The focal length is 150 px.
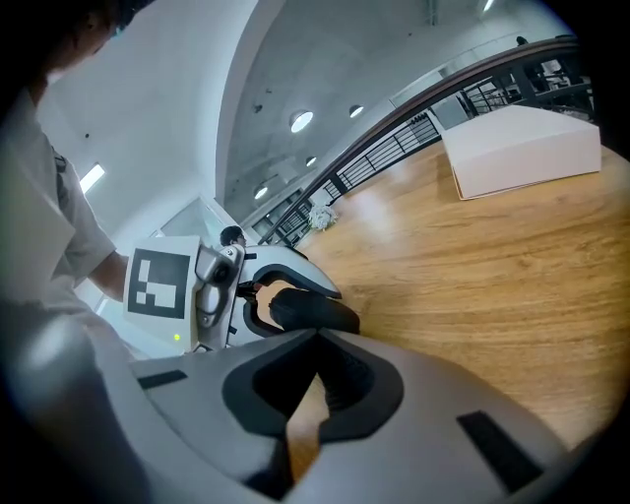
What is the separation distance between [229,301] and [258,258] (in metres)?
0.050

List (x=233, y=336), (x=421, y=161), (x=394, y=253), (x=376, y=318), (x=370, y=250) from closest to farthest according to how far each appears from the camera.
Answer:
(x=233, y=336)
(x=376, y=318)
(x=394, y=253)
(x=370, y=250)
(x=421, y=161)

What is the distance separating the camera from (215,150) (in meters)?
1.370

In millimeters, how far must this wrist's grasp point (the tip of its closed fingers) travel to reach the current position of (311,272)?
57

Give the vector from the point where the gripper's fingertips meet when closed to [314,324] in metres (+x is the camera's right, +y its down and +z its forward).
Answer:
(0.004, 0.010, 0.022)

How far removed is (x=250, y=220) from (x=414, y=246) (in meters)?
5.870

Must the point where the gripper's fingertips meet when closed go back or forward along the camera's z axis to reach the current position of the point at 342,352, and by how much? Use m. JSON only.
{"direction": "back", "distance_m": 0.032}

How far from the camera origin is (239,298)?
0.427 ft

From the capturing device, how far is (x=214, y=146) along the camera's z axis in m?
1.324

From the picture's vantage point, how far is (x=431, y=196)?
22.8 centimetres

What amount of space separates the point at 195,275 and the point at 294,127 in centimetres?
324.4

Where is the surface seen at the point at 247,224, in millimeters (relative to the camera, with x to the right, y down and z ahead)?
(-2628, -1151, 5227)

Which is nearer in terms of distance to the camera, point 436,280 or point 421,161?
point 436,280

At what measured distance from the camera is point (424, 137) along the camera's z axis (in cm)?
356.8

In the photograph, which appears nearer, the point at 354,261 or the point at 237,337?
the point at 237,337

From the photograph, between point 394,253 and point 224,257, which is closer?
point 224,257

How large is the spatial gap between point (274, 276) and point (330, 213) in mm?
474

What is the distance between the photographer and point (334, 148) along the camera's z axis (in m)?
5.315

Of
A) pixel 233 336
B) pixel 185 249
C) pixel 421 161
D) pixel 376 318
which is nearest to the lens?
pixel 185 249

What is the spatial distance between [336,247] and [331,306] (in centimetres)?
24.6

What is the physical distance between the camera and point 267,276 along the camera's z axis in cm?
14.8

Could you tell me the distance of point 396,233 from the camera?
23.3cm

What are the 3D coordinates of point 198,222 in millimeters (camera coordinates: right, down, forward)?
(-2376, -651, 2466)

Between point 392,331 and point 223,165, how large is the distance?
2.579 meters

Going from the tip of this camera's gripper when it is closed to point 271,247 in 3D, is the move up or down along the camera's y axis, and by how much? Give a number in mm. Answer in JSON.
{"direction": "up", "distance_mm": 61}

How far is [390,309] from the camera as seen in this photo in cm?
14.4

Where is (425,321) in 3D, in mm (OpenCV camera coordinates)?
(96, 58, 108)
